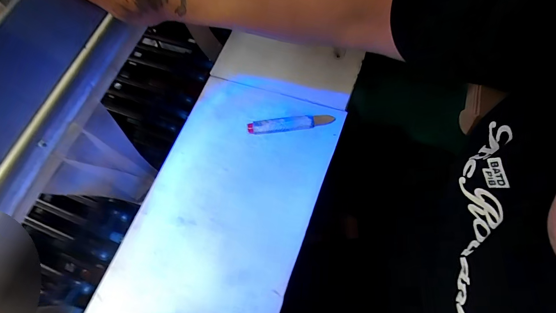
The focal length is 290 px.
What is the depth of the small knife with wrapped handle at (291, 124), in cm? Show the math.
Edges: (247, 128), (335, 119)
True size ≈ 16.9 cm
Apparent size = √((335 − 247)² + (128 − 119)²) = 88 px
Distance = focal length × true size ÷ apparent size = 290 × 16.9 ÷ 88 = 55.7 cm
